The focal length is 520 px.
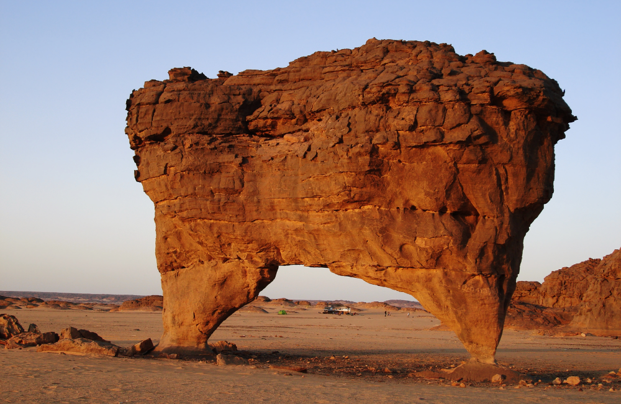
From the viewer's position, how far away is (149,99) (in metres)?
15.3

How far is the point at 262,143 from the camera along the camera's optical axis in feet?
48.0

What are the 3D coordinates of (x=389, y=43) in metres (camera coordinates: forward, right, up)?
(13.88, 2.09, 4.20)

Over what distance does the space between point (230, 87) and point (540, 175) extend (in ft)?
28.8

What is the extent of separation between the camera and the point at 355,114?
12734 millimetres

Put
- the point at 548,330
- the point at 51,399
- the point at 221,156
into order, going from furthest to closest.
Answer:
the point at 548,330 → the point at 221,156 → the point at 51,399

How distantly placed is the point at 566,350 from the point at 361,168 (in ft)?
50.5

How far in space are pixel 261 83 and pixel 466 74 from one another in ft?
19.9

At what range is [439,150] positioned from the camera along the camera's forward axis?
39.9ft

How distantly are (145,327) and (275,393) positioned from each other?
24262mm

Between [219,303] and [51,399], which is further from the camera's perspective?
[219,303]

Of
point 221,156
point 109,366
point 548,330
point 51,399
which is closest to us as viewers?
point 51,399

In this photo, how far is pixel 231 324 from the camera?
3700cm

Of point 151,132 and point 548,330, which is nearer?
point 151,132

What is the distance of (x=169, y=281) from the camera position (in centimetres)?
1598

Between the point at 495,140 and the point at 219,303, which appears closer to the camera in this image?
the point at 495,140

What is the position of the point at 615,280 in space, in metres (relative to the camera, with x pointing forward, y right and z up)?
(28.52, 16.55, -4.23)

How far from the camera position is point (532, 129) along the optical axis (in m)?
12.1

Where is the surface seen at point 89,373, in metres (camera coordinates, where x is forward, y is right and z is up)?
(10.46, -4.40, -3.42)

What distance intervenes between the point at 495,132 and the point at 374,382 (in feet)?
20.7

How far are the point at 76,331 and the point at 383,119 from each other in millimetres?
10175

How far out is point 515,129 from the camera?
12039 millimetres

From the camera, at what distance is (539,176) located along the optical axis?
40.2 ft
